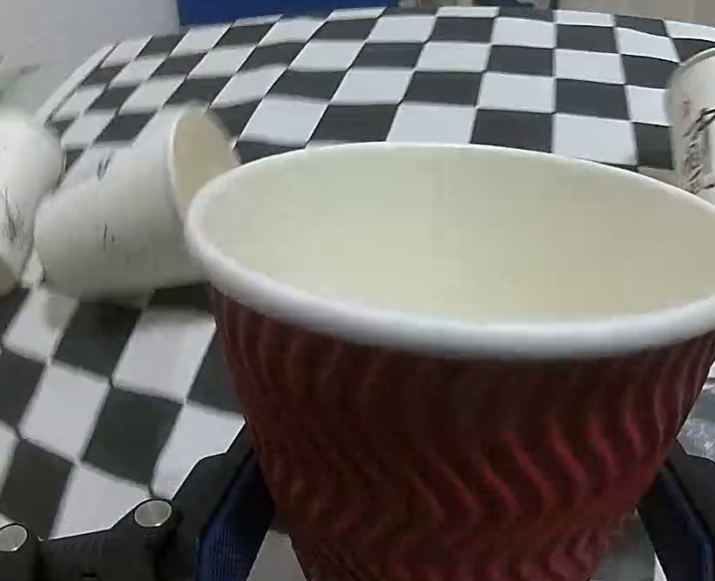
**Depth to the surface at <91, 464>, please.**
7.6 in

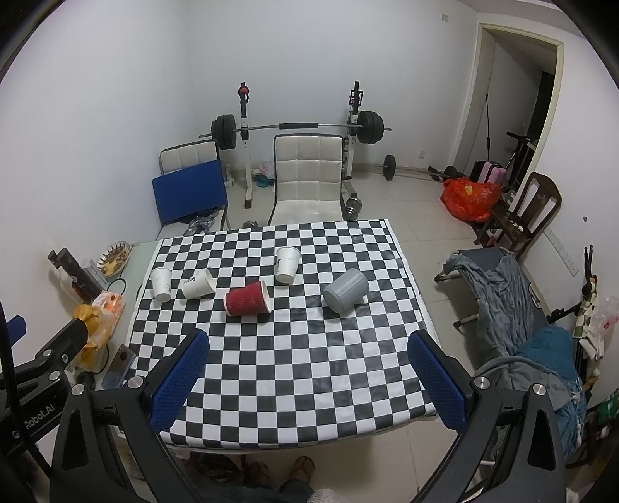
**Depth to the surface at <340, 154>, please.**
50.9 in

